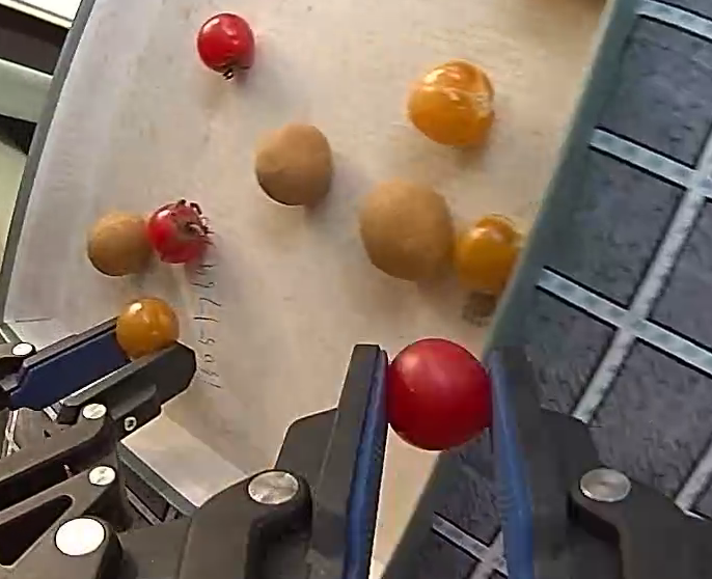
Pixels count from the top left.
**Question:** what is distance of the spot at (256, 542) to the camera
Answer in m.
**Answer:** around 0.073 m

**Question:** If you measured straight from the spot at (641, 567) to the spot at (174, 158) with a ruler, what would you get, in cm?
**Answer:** around 22.9 cm

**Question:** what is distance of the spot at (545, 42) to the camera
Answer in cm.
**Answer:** around 17.5 cm

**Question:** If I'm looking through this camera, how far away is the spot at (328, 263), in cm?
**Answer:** around 21.2 cm

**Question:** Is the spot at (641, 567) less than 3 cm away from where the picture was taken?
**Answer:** no

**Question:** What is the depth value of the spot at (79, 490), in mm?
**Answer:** around 145 mm

